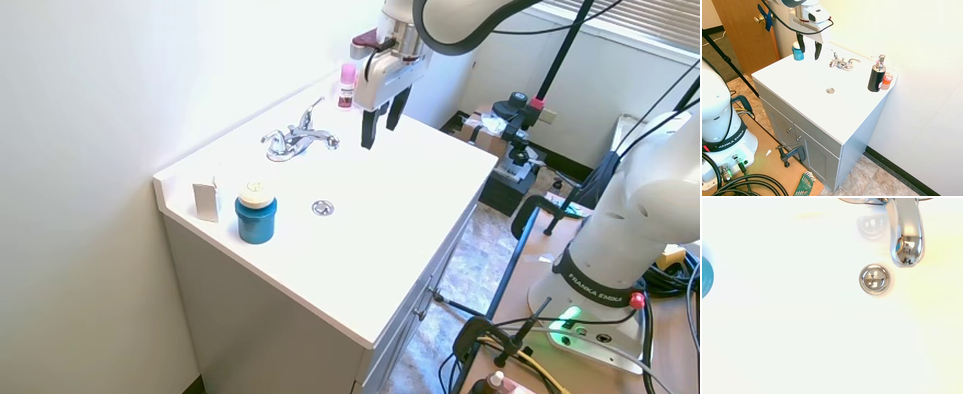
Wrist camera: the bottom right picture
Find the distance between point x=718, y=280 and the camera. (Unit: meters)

0.491

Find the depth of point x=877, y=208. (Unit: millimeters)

499

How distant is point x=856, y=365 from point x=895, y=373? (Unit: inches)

3.0

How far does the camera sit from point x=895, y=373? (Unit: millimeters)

478

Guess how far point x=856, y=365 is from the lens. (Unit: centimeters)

47.9

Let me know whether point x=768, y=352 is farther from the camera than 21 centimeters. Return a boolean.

true

